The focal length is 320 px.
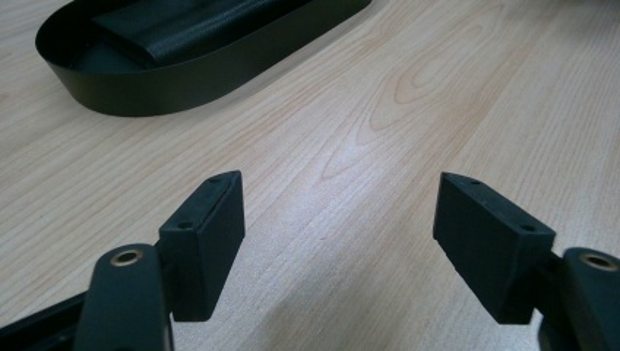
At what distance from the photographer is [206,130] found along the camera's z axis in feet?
0.614

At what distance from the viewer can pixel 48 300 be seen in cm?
12.4

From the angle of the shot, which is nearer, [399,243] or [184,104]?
[399,243]

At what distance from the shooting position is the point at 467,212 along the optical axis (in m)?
0.084

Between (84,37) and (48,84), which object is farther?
(84,37)

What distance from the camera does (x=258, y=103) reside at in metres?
0.203

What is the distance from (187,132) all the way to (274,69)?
3.10 inches

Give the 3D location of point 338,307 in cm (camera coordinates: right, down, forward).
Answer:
(1.1, 5.0, 12.0)

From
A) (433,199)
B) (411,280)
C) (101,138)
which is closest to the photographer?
(411,280)

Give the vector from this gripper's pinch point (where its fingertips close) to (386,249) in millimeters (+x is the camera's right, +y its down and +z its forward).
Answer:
(23, 24, 21)

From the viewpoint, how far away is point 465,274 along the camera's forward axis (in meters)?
0.086

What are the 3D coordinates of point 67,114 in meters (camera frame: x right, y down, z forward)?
(-0.155, -0.039, 0.201)

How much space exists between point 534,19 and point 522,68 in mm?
78

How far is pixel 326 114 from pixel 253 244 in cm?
9.3

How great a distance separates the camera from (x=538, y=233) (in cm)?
6.5

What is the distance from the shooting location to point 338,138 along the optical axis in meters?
0.179

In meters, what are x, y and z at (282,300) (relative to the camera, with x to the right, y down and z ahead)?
(-0.011, 0.048, 0.122)

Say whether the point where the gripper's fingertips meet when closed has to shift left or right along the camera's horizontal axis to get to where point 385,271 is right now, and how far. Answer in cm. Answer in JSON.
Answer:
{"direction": "right", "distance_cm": 2.1}

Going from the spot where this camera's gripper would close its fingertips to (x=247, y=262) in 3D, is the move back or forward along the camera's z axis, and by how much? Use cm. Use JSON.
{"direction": "forward", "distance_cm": 1.9}

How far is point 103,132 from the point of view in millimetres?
189

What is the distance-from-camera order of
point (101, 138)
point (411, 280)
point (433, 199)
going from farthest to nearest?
1. point (101, 138)
2. point (433, 199)
3. point (411, 280)

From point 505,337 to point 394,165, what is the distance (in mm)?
85

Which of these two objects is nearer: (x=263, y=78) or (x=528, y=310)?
(x=528, y=310)

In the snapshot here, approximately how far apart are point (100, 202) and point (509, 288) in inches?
6.71

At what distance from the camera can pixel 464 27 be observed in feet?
0.835

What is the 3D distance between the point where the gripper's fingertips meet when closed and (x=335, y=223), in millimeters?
33

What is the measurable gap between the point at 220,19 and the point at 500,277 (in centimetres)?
23.9
